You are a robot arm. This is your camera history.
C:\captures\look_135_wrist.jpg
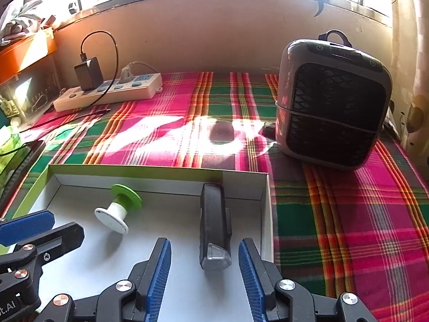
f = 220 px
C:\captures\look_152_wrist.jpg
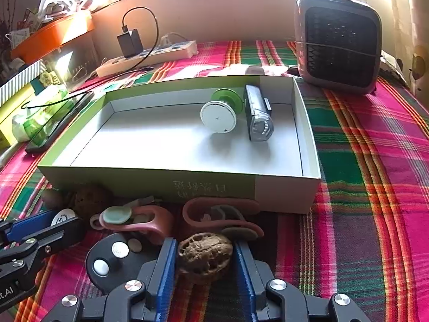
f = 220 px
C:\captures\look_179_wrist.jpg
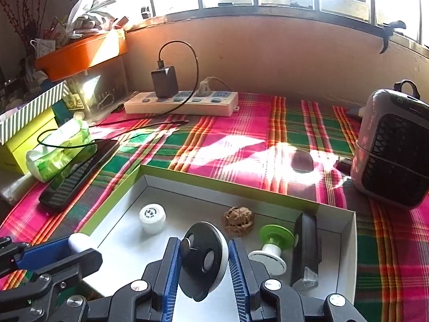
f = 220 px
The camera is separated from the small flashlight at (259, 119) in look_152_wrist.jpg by 16cm.
